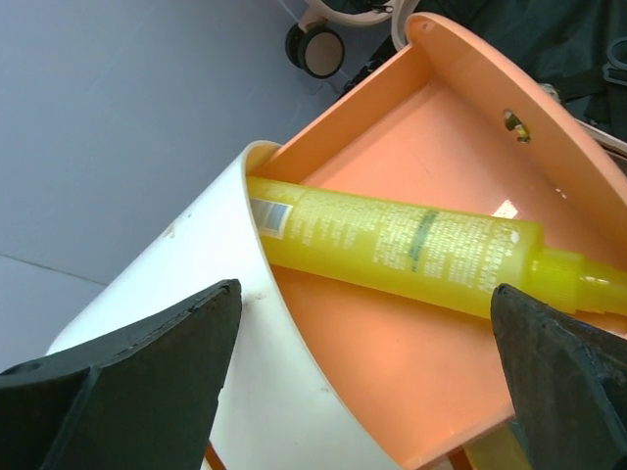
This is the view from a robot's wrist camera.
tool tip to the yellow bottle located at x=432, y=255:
0.037 metres
